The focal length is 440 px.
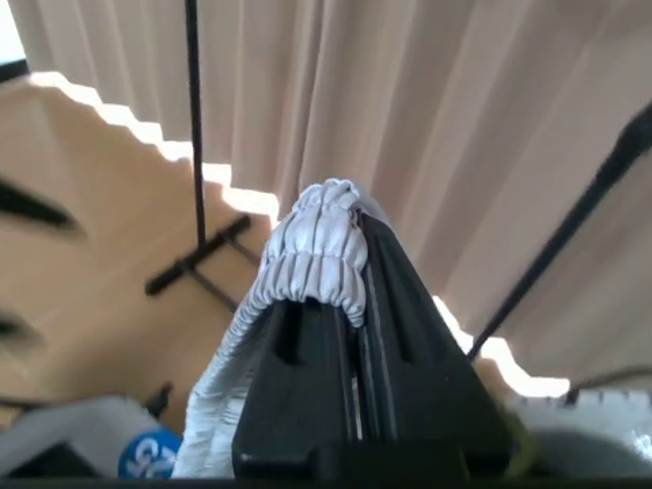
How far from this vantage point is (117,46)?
1.278m

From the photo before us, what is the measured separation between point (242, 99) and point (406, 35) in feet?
1.622

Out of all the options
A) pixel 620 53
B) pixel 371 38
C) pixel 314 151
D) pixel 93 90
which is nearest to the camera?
pixel 620 53

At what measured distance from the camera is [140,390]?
3.150 ft

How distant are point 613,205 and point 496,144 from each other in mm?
244

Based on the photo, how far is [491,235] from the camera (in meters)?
1.036

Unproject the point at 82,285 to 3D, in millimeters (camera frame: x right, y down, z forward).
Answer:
(-621, 106, 1100)

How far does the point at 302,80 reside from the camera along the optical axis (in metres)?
1.025

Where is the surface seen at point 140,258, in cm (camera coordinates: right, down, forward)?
(-49.9, 3.9, 117.4)

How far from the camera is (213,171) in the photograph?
4.597 feet

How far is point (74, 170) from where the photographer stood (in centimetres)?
134.2

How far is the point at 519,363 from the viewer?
3.948ft

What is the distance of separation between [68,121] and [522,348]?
1605 millimetres

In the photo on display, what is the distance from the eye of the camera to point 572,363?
1.167m

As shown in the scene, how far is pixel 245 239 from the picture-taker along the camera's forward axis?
4.142ft

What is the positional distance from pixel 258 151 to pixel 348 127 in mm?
318

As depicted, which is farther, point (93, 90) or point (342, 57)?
point (93, 90)

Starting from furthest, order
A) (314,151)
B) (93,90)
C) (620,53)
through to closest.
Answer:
(93,90) > (314,151) > (620,53)

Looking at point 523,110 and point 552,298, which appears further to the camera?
point 552,298

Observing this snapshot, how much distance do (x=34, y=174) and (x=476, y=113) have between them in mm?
1267

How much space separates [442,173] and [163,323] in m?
0.750

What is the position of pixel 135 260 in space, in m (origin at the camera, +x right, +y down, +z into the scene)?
(-0.512, 0.043, 1.168)
